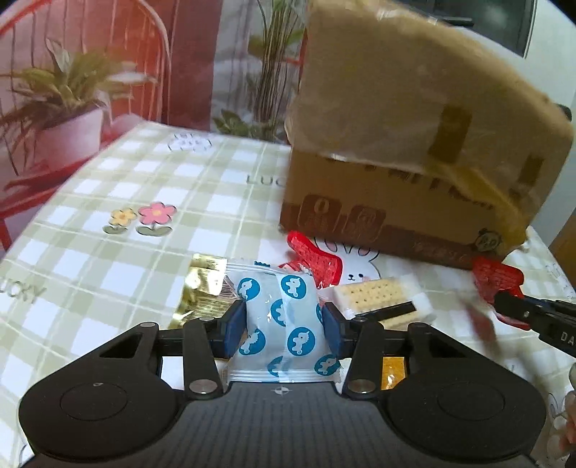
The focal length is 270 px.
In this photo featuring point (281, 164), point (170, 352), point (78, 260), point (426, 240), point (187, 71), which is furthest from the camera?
point (187, 71)

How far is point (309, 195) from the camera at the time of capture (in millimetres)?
235

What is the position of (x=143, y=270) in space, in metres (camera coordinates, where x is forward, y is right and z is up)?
(0.212, -0.122, -0.023)

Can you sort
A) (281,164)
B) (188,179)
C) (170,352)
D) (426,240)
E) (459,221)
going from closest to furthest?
(170,352), (459,221), (426,240), (188,179), (281,164)

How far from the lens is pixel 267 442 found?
43 millimetres

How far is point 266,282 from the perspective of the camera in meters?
0.143

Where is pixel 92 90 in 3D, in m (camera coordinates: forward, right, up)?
(0.322, -0.331, 0.269)

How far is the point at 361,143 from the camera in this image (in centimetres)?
19.3

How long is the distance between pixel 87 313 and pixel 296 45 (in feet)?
2.471

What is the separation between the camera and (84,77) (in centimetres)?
29.3

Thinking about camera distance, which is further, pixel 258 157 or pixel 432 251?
pixel 258 157

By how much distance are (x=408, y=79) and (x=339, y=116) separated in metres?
0.062

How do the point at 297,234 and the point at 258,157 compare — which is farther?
the point at 258,157

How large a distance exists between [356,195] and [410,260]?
0.108 m

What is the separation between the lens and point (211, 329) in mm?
102

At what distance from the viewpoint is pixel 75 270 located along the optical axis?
19.6 centimetres

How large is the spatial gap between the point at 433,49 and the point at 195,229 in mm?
262

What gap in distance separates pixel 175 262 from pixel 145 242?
4.2cm

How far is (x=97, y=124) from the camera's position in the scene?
0.370 m

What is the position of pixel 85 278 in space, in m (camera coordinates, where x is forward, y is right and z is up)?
(0.193, -0.177, -0.031)

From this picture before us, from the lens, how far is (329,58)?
0.500 ft

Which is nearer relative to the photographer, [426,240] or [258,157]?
[426,240]

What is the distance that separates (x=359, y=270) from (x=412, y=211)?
3.03 inches
